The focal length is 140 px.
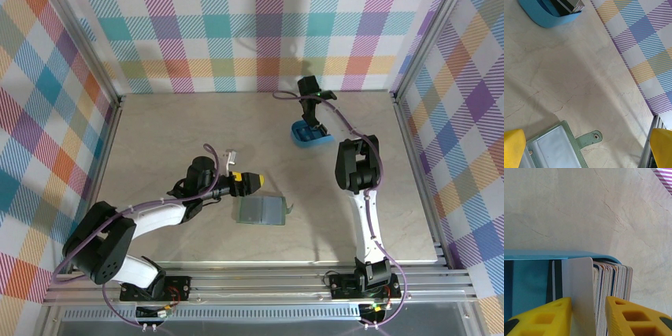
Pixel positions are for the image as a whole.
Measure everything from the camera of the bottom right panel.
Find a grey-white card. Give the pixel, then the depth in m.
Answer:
[579,280], 0.088 m

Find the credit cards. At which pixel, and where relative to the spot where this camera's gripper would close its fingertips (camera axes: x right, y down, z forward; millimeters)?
[614,280], offset (19, -15, 7)

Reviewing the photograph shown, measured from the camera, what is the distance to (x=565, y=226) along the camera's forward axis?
0.463 feet

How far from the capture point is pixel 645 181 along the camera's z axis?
0.669 ft

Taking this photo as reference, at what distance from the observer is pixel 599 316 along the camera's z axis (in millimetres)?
94

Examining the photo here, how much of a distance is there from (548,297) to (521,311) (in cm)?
2.5

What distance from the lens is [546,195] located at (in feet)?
0.417

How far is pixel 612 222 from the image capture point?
17.6 centimetres

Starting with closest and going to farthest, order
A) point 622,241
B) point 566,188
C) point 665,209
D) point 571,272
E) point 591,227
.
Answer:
point 571,272, point 566,188, point 591,227, point 622,241, point 665,209

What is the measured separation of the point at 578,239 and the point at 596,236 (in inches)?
0.99

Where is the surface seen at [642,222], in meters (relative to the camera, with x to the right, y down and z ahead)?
(0.083, -0.045, 0.210)

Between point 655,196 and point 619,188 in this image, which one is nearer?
point 619,188

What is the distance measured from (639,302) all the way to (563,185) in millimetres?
214

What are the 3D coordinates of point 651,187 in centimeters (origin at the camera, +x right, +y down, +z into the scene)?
(9.8, -10.0, 21.3)

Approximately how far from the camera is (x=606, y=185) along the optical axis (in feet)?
0.539

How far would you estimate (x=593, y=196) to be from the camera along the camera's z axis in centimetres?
15.6

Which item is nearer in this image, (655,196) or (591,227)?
(591,227)

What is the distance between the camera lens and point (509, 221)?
11.3 centimetres

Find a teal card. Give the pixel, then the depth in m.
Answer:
(510, 286), 0.110 m

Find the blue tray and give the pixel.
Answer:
(545, 253)

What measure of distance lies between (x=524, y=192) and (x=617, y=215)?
0.112m
